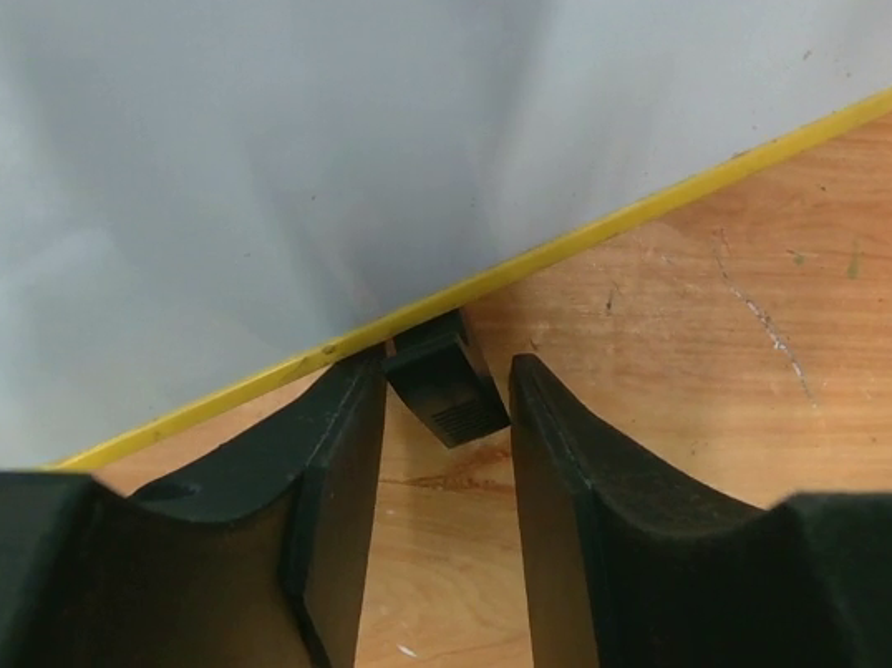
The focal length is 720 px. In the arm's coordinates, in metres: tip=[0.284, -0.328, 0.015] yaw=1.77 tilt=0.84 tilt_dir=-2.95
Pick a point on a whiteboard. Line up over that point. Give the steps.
Whiteboard: at (159, 116)
Going straight down, the gripper lands at: (445, 366)
Gap right in the image: about -0.060 m
Gap up in the image: about 0.051 m
Image right, in the arm's axes = (cos(yaw), sin(yaw)) = (cos(1.77), sin(1.77)) = (-0.198, 0.980)
Image up, in the arm's axes = (-sin(yaw), cos(yaw)) = (-0.980, -0.198)
Move = gap right * image right + gap up * image up = -0.060 * (-0.198, 0.980) + 0.051 * (-0.980, -0.198) = (-0.038, -0.069) m
Goal = tip + move = (0.284, -0.328) + (-0.038, -0.069) = (0.246, -0.397) m
Distance to move = sqrt((-0.038)^2 + (-0.069)^2) = 0.079 m
Already lined up (within 0.02 m)? 0.079 >= 0.02, so no
